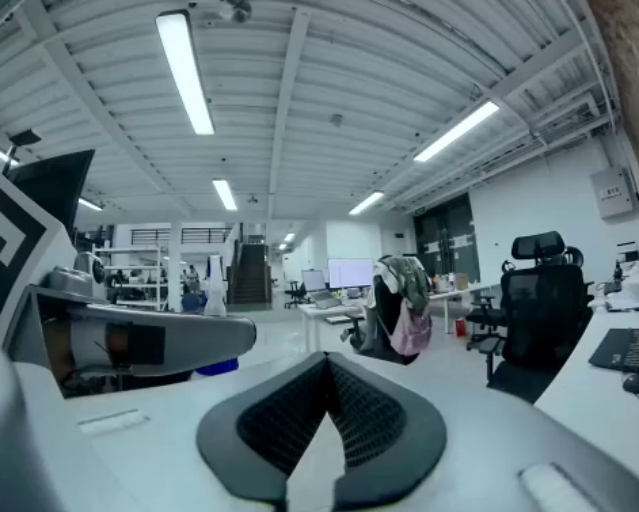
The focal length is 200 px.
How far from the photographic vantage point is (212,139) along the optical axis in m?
2.058

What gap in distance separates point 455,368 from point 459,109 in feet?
8.908

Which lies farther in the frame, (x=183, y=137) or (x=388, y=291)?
(x=183, y=137)

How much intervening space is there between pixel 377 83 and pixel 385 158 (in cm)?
128.4

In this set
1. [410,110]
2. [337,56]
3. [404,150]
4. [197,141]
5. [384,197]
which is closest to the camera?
[337,56]

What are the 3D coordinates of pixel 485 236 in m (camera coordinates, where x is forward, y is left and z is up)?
(2.795, -2.708, 0.287)

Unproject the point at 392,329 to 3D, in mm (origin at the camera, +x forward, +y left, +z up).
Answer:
(1390, -521, -531)

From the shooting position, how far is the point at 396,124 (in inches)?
77.72

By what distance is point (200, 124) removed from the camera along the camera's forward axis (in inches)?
57.74

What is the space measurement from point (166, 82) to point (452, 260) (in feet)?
15.445

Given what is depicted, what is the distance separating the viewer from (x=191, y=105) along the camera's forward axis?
4.048ft

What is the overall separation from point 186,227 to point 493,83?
212.57 inches

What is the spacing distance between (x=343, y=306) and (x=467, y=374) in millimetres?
1380

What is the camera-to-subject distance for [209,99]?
1503 mm

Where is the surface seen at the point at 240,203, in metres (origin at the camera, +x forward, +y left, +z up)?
(3.696, 1.493, 0.988)

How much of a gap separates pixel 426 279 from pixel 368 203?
217.0 centimetres

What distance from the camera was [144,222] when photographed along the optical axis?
3661 millimetres

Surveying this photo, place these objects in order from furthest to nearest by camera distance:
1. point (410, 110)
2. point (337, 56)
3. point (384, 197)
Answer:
point (384, 197) > point (410, 110) > point (337, 56)

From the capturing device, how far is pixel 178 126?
1771 mm

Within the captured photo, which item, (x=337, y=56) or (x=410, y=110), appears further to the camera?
(x=410, y=110)

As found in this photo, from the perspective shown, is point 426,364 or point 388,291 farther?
point 426,364

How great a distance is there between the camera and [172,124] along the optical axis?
1708 millimetres

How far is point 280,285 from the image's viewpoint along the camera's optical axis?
179.45 inches
